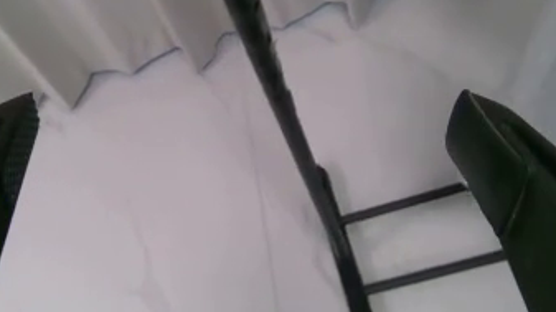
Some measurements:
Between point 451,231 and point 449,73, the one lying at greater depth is point 449,73.
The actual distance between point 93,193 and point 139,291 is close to 30 centimetres.
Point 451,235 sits 108 centimetres from the camera.
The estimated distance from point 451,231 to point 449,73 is 38 centimetres.
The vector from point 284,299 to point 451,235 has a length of 34 centimetres.
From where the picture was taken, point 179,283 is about 114 centimetres away.
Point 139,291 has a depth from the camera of 115 centimetres.
